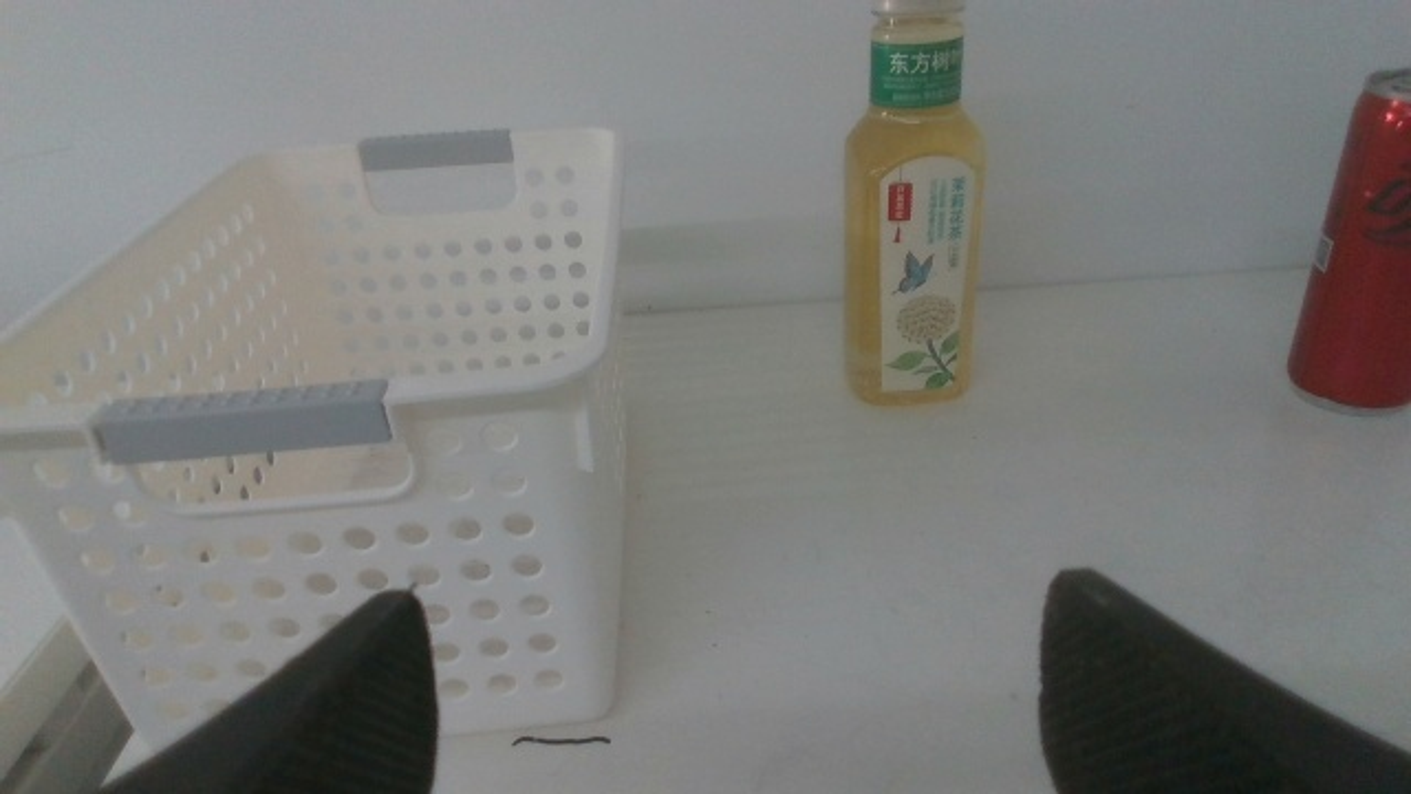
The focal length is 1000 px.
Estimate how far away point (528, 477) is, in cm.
27.2
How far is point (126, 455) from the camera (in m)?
0.25
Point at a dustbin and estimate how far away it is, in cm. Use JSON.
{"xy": [331, 442], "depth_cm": 25.5}
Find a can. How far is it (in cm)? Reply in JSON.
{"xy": [1363, 252], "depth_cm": 43.6}
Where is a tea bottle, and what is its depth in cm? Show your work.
Pixel: (913, 232)
Edge pixels: (845, 202), (982, 202)
Size in pixels = 982 - 845 = 137 px
Physical size ≈ 6.3 cm
Depth = focal length * physical size / size in pixels = 1000 * 6.3 / 137 = 46.0 cm
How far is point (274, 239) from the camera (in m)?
0.48
